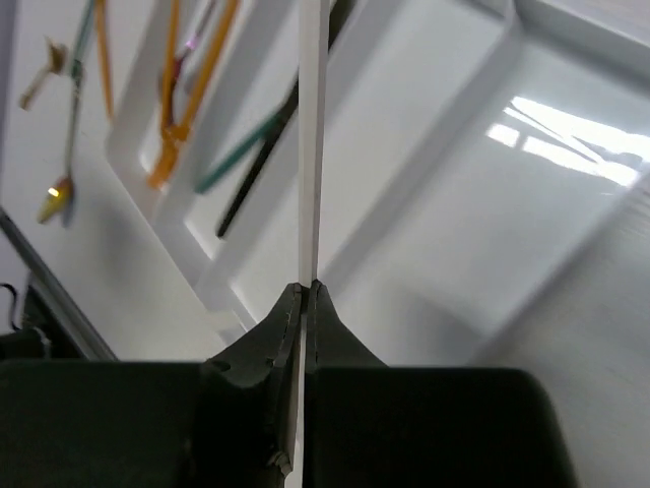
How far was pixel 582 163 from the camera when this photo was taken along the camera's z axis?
18.9 centimetres

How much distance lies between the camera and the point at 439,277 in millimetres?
232

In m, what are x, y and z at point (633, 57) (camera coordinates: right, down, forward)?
(0.132, -0.082, 0.169)

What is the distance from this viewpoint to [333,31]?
0.254m

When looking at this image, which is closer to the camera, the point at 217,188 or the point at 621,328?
the point at 621,328

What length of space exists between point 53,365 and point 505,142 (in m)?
0.219

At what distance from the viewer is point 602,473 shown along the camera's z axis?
0.194 m

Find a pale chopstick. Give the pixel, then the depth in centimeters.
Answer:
(310, 142), 11.6 centimeters

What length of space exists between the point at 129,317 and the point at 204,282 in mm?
172

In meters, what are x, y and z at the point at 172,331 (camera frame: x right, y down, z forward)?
(-0.150, 0.080, 0.388)

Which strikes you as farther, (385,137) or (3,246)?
(3,246)

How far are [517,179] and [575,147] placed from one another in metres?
0.029

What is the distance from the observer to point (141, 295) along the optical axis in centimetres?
41.6

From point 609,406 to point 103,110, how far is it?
0.510 meters

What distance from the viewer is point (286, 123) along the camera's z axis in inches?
11.05

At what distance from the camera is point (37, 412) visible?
0.032 meters

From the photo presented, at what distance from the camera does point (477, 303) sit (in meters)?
0.221
